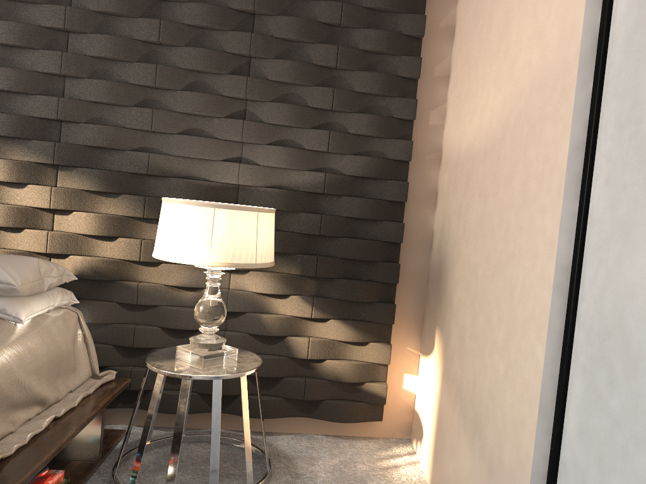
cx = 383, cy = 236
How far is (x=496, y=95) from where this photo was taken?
1.94 m

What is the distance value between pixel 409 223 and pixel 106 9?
1680mm

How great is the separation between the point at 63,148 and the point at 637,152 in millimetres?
2367

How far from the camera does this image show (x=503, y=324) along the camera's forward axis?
164cm

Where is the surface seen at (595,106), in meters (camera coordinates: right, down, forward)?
(0.49, -0.30, 1.29)

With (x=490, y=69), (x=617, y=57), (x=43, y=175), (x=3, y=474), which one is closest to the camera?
(x=617, y=57)

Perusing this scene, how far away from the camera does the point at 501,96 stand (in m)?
1.88

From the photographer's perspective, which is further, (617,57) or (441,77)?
(441,77)

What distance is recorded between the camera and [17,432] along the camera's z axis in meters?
1.85

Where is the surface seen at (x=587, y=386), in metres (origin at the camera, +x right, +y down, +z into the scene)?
(0.45, 0.33, 1.23)

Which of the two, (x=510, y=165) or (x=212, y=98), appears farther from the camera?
(x=212, y=98)

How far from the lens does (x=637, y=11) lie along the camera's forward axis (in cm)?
117

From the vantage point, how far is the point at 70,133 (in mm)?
2497

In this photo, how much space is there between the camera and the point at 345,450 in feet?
8.58

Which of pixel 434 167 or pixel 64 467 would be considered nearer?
pixel 64 467

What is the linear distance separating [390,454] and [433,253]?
3.21 ft

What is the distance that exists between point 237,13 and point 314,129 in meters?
0.63

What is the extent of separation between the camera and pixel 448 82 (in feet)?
9.04

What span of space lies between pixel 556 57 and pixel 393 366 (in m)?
1.81

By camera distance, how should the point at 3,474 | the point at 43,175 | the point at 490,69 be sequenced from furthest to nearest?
1. the point at 43,175
2. the point at 490,69
3. the point at 3,474

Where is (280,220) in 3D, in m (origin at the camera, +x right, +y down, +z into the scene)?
(-0.49, -0.08, 2.64)

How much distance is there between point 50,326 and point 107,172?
0.72m

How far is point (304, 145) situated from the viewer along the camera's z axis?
2620 mm
